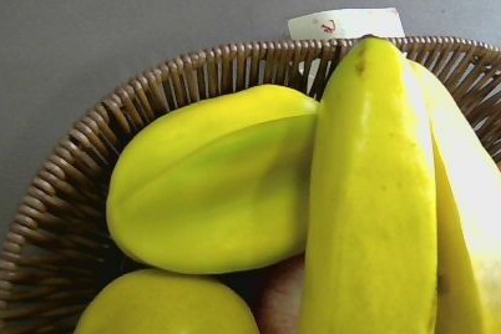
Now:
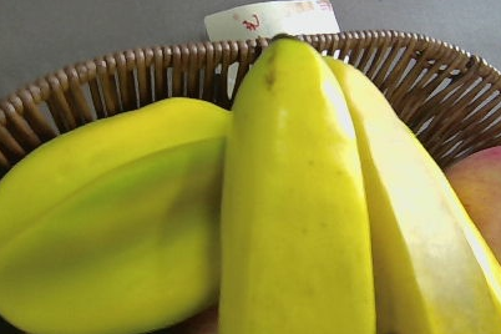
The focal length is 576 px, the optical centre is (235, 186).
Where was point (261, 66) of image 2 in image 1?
[352, 58]
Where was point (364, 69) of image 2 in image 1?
[429, 69]
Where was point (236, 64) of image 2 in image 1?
[317, 60]
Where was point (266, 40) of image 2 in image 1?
[345, 40]
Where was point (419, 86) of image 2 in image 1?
[476, 88]
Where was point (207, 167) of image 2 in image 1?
[299, 139]
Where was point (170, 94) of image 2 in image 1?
[260, 82]
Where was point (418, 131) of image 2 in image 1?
[474, 128]
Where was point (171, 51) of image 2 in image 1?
[266, 46]
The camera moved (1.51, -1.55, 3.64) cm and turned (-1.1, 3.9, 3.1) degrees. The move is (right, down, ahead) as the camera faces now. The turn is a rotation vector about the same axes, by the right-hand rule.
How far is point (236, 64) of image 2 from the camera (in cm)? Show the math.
Same point in image 1: (317, 60)
Lens distortion: small
Corrected for the turn = (317, 60) rotated by (1.1, -3.9, -3.1) degrees = (270, 46)
Disparity in x = 270 - 236 = 34 px
Pixels from centre = 270 - 235 = 35 px
Depth = (focal length * move right - pixels from centre * move ahead) / disparity = (576 * 1.51 - 35 * 3.64) / 34 = (869.76 - 127.4) / 34 = 742.36 / 34 = 21.8 cm
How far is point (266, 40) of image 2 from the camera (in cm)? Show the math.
Same point in image 1: (345, 40)
Lens distortion: small
Corrected for the turn = (345, 40) rotated by (1.1, -3.9, -3.1) degrees = (297, 25)
Disparity in x = 297 - 266 = 31 px
Pixels from centre = 297 - 235 = 62 px
Depth = (focal length * move right - pixels from centre * move ahead) / disparity = (576 * 1.51 - 62 * 3.64) / 31 = (869.76 - 225.68) / 31 = 644.08 / 31 = 20.8 cm
